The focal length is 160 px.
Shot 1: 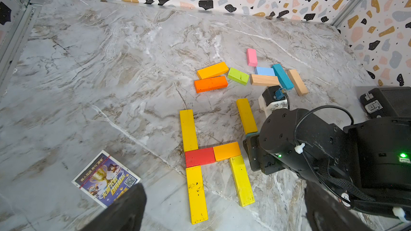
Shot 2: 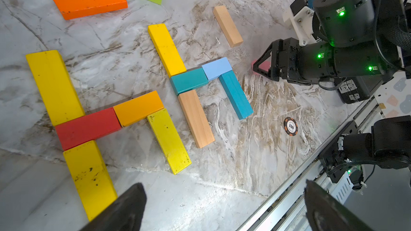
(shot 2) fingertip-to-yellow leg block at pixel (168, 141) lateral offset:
82 millimeters left.
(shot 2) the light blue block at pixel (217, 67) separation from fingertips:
240 millimeters.
